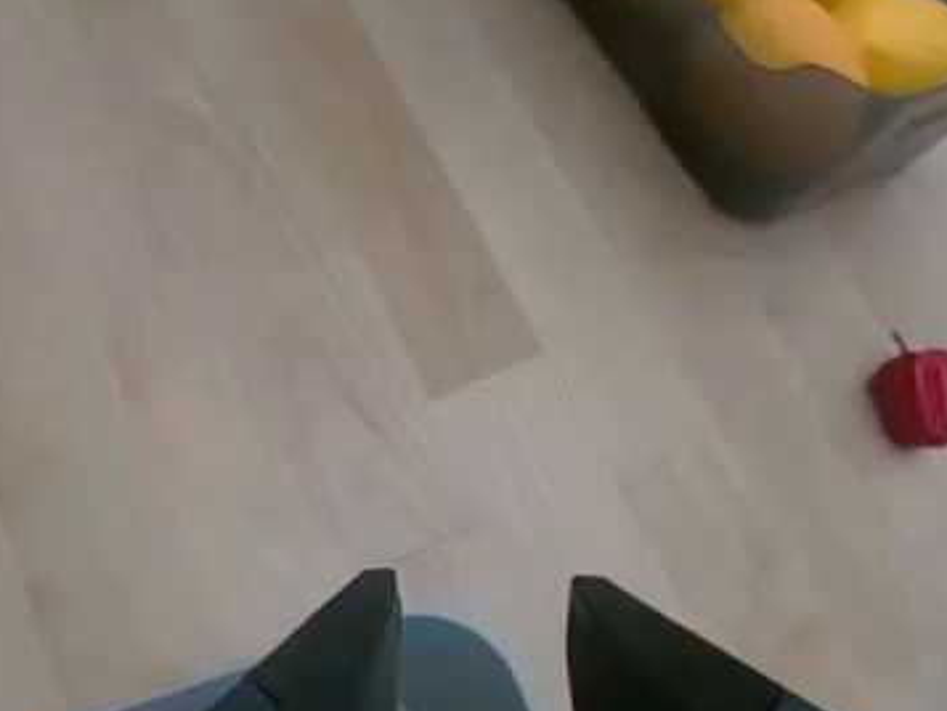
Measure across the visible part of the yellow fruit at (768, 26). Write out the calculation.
Real span ≈ 5.1 cm
Endpoints: (721, 20), (852, 39)
Span in pixels = sqrt((852 - 721)^2 + (39 - 20)^2) = 132 px
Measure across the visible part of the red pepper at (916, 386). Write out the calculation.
Real span ≈ 3.7 cm
Endpoints: (905, 447), (924, 351)
Span in pixels = sqrt((924 - 905)^2 + (447 - 351)^2) = 98 px
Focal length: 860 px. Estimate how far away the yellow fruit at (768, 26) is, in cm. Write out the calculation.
Distance = focal length * real span / span in pixels = 860 * 5.1 / 132 = 33.2 cm
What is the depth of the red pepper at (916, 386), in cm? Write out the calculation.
Distance = focal length * real span / span in pixels = 860 * 3.7 / 98 = 32.5 cm
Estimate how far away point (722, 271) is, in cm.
34.2
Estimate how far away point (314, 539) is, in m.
0.27
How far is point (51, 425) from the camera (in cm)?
27.0
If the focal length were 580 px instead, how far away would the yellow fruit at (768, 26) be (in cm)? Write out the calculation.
Distance = focal length * real span / span in pixels = 580 * 5.1 / 132 = 22.4 cm
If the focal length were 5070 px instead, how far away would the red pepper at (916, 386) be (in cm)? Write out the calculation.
Distance = focal length * real span / span in pixels = 5070 * 3.7 / 98 = 191.4 cm
